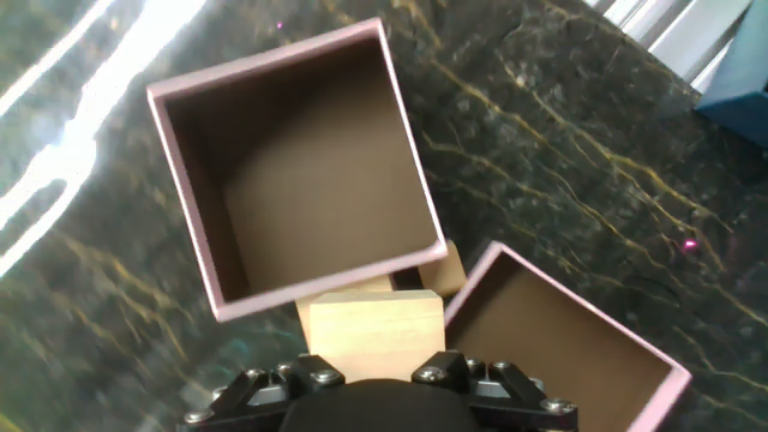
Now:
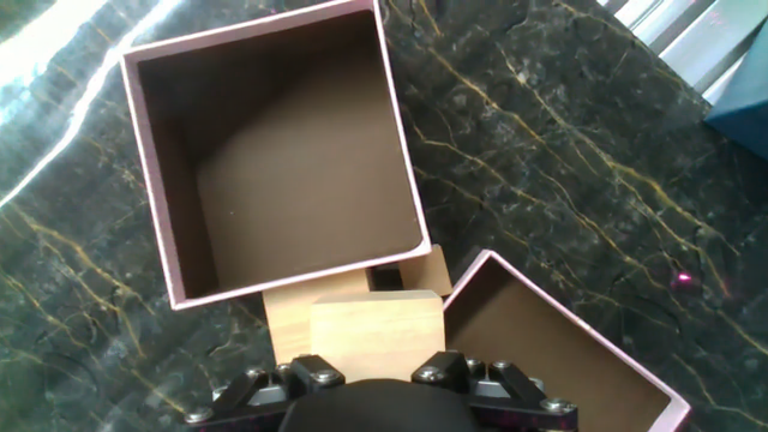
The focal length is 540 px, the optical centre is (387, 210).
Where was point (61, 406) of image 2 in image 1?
[112, 405]
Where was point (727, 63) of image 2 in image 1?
[714, 51]
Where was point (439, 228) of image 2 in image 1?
[451, 226]
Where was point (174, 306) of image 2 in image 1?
[217, 316]
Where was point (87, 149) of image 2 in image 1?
[117, 175]
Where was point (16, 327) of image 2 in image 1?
[65, 338]
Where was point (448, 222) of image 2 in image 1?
[459, 220]
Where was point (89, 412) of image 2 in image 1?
[138, 410]
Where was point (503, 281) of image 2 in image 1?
[513, 271]
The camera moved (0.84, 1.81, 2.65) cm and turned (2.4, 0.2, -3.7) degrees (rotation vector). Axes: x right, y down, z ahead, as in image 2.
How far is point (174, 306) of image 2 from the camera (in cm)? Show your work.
In image 1: (217, 316)
Lens distortion: small
Without the rotation = (217, 316) rotated by (-2.4, -0.2, 3.7) degrees = (206, 328)
Parallax in x = 206 − 174 = 32 px
Pixels from centre = 206 − 387 = -181 px
Depth = (focal length × move right − pixels from centre × move ahead) / parallax = (540 × 0.84 − (-181) × 2.65) / 32 = (453.6 − (-479.65)) / 32 = 933.25 / 32 = 29.2 cm
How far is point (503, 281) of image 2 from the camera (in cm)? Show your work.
In image 1: (513, 271)
Lens distortion: small
Without the rotation = (513, 271) rotated by (-2.4, -0.2, 3.7) degrees = (507, 302)
Parallax in y = 302 − 281 = 21 px
Pixels from centre = 302 − 210 = 92 px
Depth = (focal length × move down − pixels from centre × move ahead) / parallax = (540 × 1.81 − 92 × 2.65) / 21 = (977.4 − 243.8) / 21 = 733.6 / 21 = 34.9 cm
